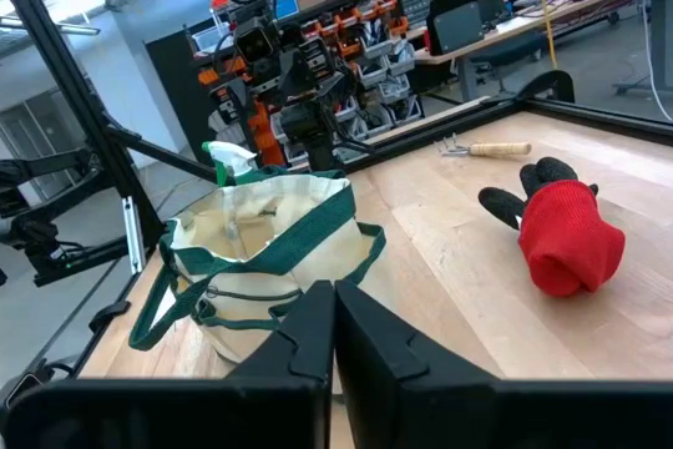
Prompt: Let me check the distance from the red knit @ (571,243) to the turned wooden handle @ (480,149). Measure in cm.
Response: Estimated: 35.2cm.

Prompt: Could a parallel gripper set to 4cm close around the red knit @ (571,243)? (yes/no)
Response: No

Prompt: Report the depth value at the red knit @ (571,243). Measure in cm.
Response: About 28.0cm from the camera.

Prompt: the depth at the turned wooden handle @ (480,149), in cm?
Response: Its depth is about 59.7cm.

